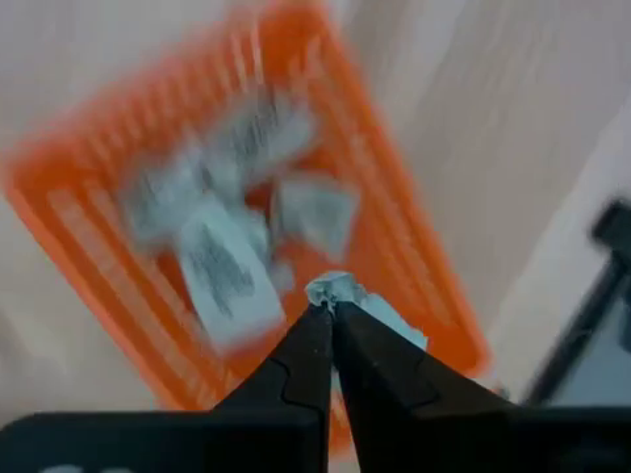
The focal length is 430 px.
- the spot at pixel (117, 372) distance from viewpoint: 0.20 metres
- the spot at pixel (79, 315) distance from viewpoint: 0.19 metres
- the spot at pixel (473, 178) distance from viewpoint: 0.21 metres
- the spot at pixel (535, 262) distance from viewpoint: 0.23 metres
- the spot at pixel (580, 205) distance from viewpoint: 0.22 metres
